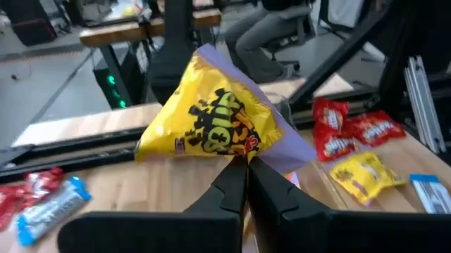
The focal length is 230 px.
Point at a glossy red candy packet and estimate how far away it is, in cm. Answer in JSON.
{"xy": [334, 143], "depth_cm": 35.4}
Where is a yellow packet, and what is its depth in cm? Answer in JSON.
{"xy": [361, 173], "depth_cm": 31.5}
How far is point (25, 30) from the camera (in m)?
4.156
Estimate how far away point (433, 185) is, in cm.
29.5
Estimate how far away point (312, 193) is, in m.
0.319
